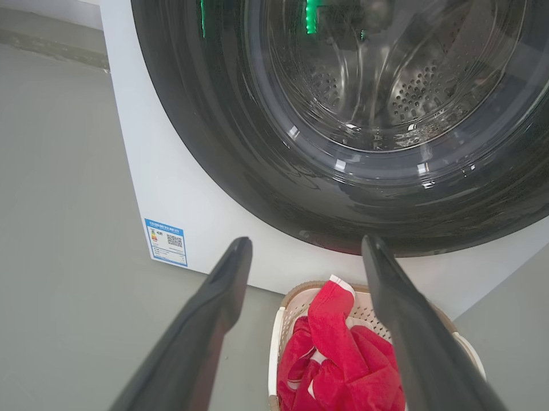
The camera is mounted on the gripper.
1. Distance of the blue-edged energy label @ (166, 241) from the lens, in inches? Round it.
22 inches.
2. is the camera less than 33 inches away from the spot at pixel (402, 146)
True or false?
True.
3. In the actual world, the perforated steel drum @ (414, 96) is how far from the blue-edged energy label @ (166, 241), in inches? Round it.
19 inches.
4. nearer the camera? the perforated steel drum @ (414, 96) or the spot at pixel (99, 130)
The perforated steel drum @ (414, 96).
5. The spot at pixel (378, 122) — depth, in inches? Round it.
14 inches.
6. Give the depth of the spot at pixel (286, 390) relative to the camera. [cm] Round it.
41 centimetres.
